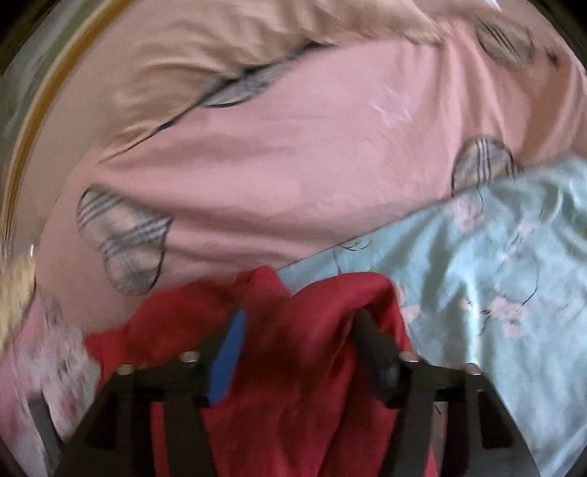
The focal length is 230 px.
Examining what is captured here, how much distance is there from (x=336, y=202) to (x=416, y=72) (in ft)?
0.78

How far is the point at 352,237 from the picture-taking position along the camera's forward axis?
31.4cm

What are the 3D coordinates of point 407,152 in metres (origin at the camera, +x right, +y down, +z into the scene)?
(0.150, -0.116, 0.267)

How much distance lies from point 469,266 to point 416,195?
0.396 feet

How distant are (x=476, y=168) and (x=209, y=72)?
0.40 m

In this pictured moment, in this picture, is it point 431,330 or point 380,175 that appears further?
point 380,175

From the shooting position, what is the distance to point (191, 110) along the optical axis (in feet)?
0.85

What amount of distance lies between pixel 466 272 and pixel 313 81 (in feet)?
0.96

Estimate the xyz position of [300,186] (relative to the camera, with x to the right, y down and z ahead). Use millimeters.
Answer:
(8, -63, 278)

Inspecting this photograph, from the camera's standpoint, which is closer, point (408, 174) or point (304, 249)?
point (408, 174)

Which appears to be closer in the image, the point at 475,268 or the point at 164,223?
the point at 475,268

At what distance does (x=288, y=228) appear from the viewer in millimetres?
301

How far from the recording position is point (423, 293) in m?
0.23

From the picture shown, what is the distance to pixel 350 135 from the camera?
266 mm

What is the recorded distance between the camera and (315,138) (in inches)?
10.48

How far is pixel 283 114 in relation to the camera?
255mm

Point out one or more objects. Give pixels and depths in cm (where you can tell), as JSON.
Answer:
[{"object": "red jacket", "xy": [314, 332]}, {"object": "beige pillow", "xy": [170, 68], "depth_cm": 21.5}]

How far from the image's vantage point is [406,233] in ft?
0.92
